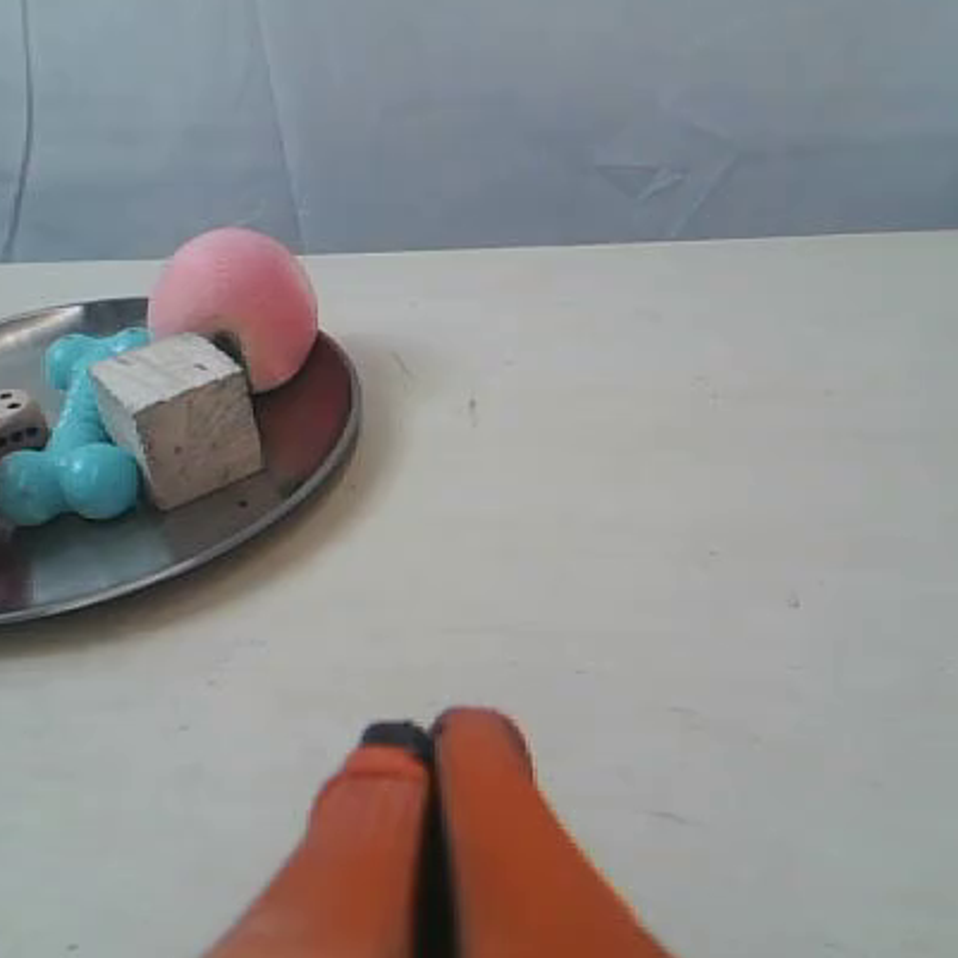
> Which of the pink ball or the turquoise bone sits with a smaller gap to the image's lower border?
the turquoise bone
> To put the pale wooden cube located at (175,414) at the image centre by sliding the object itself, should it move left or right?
right
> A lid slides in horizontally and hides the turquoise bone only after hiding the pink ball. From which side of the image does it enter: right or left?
right
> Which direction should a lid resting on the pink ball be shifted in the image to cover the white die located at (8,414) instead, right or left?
left
